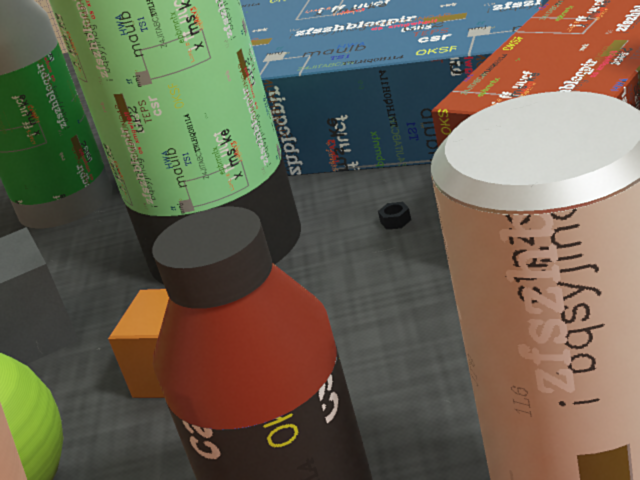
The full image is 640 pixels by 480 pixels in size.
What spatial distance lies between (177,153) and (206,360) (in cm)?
17.7

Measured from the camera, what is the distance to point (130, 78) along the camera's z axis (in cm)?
42.1

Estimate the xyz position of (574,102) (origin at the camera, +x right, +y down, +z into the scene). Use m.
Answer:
(0.061, -0.033, 0.252)

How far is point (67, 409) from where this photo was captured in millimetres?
421

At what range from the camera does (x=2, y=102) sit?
1.722 ft

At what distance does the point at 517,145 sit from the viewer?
240 mm

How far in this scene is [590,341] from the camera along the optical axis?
0.785 feet

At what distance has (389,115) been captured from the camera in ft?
1.70

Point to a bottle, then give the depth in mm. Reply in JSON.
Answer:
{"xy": [249, 359], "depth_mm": 276}

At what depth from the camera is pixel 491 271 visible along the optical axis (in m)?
0.24

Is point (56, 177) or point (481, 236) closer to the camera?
point (481, 236)

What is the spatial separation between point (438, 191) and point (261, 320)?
6.5 centimetres

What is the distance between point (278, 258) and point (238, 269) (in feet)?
0.68

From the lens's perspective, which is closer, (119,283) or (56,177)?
(119,283)

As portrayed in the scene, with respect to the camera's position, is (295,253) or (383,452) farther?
(295,253)

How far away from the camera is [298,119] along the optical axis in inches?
20.86

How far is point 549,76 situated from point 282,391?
7.42 inches

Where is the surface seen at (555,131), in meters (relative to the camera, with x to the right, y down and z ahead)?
(0.054, -0.025, 0.241)
